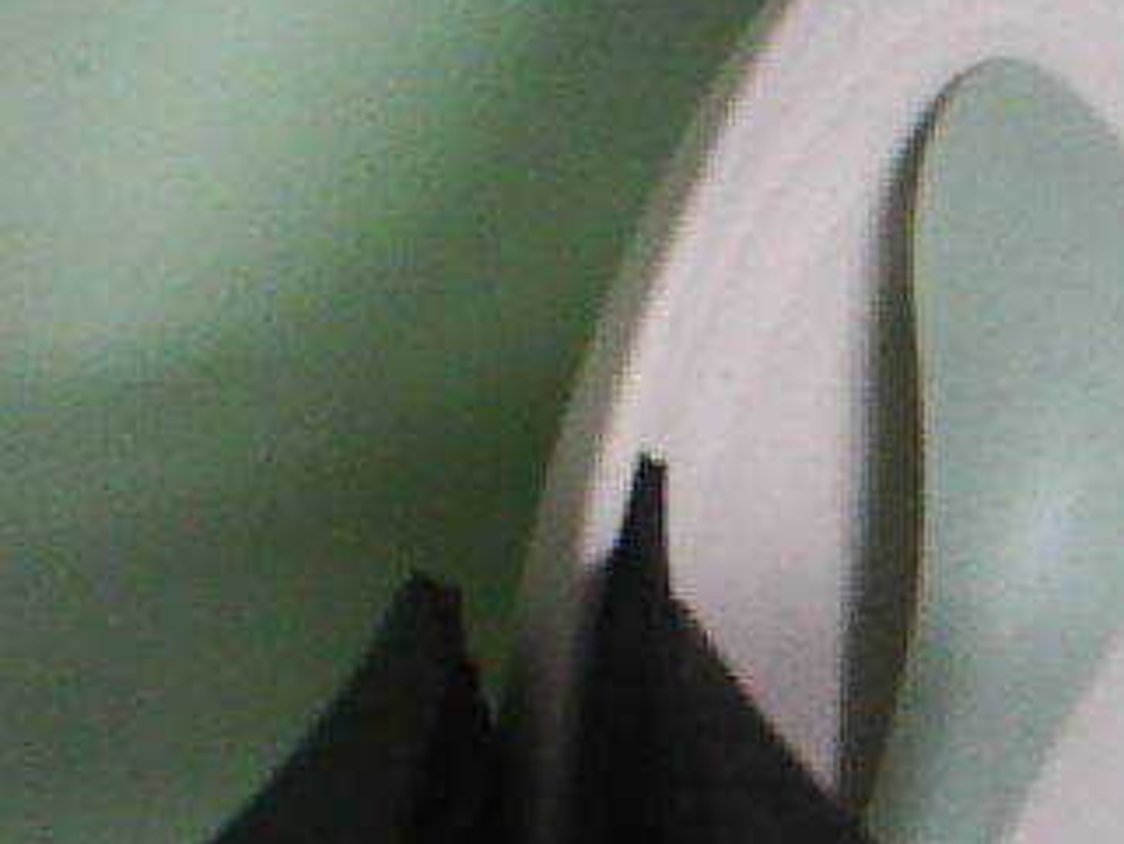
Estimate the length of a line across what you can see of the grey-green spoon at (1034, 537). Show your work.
Actual span ≈ 8.1 cm
Edge pixels: (1014, 821), (1068, 88)
Span in the image = √((1068 - 1014)² + (821 - 88)²) = 735 px
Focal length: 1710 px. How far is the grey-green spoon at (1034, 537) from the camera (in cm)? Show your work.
Depth = focal length × actual span / span in the image = 1710 × 8.1 / 735 = 18.8 cm
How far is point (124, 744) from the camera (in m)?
0.15
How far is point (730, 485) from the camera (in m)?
0.17
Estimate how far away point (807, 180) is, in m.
0.17
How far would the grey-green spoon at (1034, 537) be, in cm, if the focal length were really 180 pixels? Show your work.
Depth = focal length × actual span / span in the image = 180 × 8.1 / 735 = 2.0 cm
